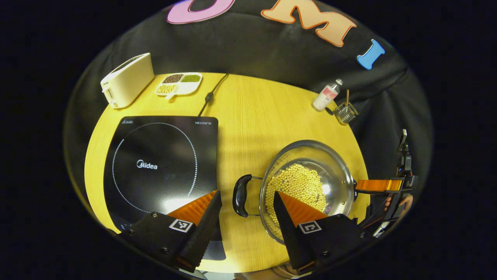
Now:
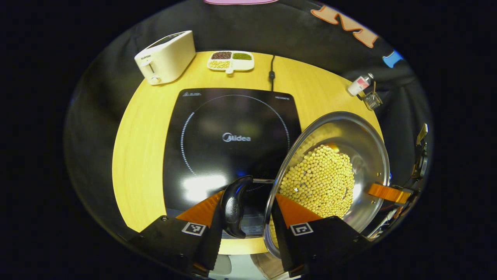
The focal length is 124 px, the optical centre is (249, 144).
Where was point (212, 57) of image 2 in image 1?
[164, 81]
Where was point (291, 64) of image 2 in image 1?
[244, 82]
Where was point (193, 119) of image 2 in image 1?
[122, 147]
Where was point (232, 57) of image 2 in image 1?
[180, 80]
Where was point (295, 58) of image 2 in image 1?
[249, 75]
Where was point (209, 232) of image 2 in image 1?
on the gripper
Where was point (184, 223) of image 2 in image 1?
on the gripper
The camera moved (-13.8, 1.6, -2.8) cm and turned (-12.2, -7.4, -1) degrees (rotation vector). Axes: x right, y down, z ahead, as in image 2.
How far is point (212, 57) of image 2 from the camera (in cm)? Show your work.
Match in image 1: (164, 81)
Lens distortion: too large to triangulate
Estimated depth ≈ 32.4 cm
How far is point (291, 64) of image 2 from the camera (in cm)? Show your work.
Match in image 1: (244, 82)
Lens distortion: too large to triangulate
Estimated depth ≈ 38.3 cm
